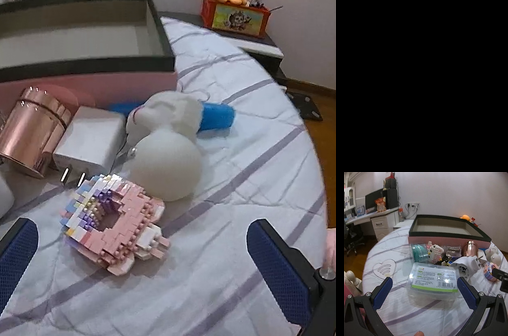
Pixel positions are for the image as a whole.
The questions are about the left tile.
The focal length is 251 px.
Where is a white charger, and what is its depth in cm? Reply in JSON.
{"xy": [90, 142], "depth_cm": 17.1}
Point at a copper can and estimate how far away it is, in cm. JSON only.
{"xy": [34, 130], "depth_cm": 15.7}
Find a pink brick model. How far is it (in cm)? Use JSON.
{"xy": [116, 225], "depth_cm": 13.0}
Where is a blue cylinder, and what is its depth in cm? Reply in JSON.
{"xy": [216, 115], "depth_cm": 19.6}
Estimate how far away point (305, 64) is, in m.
1.38
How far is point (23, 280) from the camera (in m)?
0.12
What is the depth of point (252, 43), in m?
1.05
